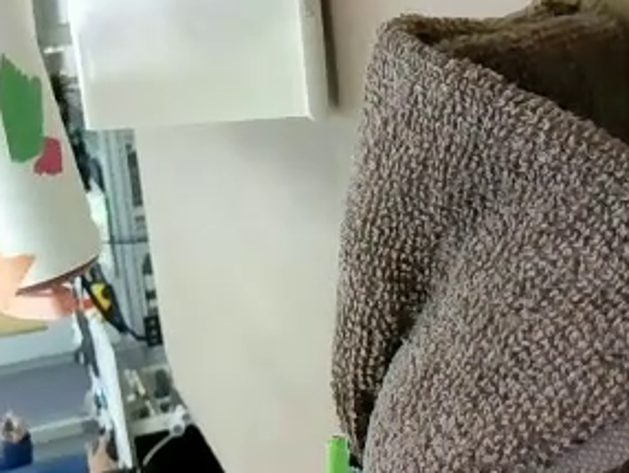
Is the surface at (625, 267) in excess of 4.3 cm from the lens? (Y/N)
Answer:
Y
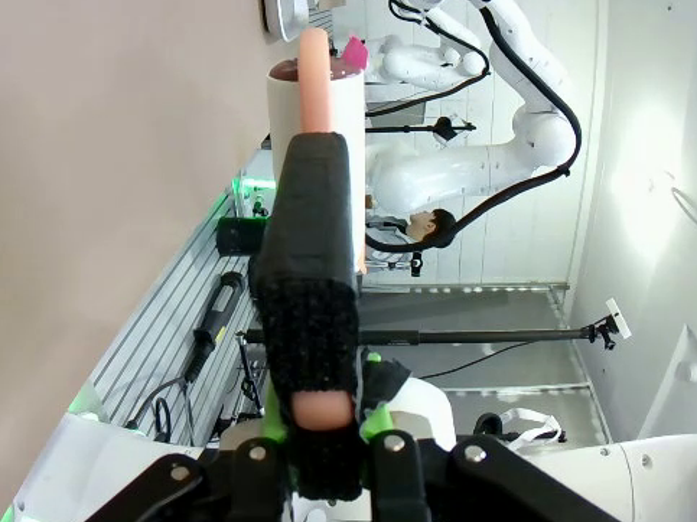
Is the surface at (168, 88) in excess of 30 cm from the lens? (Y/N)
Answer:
Y
